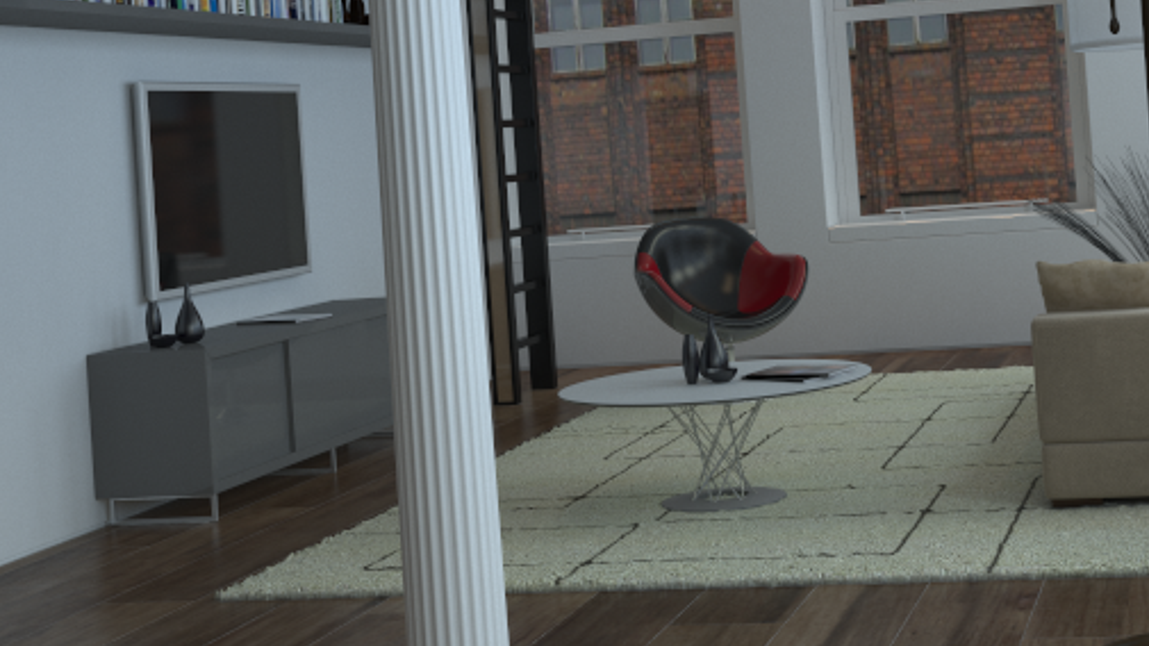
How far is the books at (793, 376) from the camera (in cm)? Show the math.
Edges: (743, 376), (832, 375)
Real size ≈ 28.8 cm
Size in pixels = sqrt((832 - 743)^2 + (376 - 375)^2) = 89 px
Focal length ≈ 2020 px
Distance from the camera = focal length * real size / size in pixels = 2020 * 28.8 / 89 = 653.7 cm
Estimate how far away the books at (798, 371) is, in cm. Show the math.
Edges: (744, 374), (868, 369)
Real size ≈ 40.2 cm
Size in pixels = sqrt((868 - 744)^2 + (374 - 369)^2) = 124 px
Distance from the camera = focal length * real size / size in pixels = 2020 * 40.2 / 124 = 654.9 cm
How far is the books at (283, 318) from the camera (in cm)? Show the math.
Edges: (235, 321), (327, 318)
Real size ≈ 36.4 cm
Size in pixels = sqrt((327 - 235)^2 + (321 - 318)^2) = 92 px
Distance from the camera = focal length * real size / size in pixels = 2020 * 36.4 / 92 = 799.2 cm
